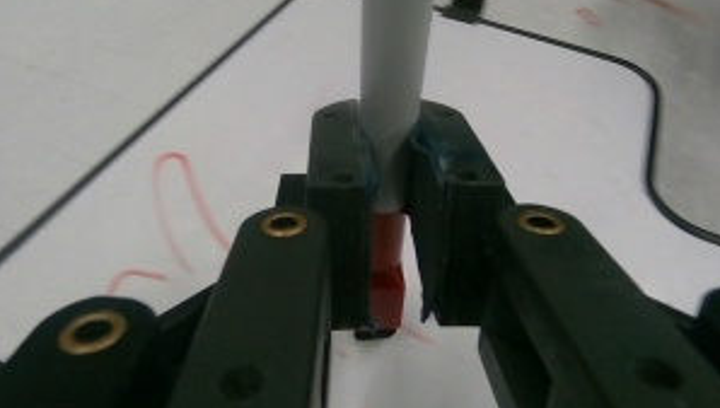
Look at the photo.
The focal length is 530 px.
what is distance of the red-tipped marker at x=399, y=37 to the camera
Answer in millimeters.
88 mm or so.

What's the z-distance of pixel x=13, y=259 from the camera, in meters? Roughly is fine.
0.14 m, roughly.

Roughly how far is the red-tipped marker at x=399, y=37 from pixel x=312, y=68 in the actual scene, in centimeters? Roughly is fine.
12 cm

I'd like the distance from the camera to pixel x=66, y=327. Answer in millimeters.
Looks like 61 mm.

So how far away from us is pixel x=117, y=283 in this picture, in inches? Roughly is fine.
It's 5 in away.

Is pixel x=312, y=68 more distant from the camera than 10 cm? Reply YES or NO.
YES

